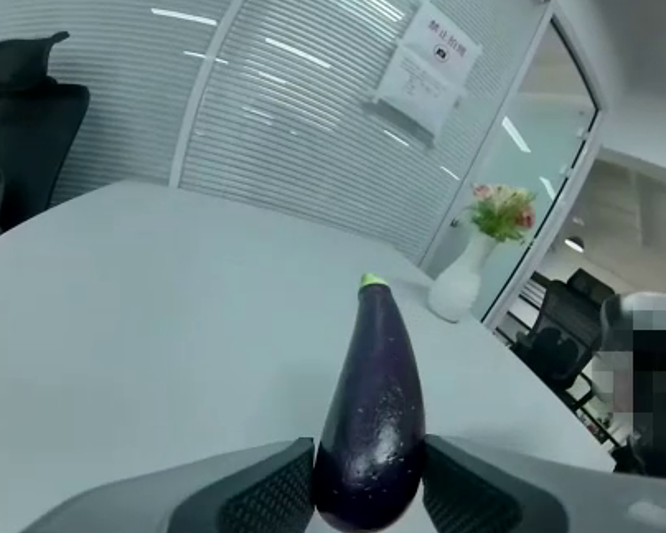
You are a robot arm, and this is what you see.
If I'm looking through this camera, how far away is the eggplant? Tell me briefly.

That's 9.1 cm.

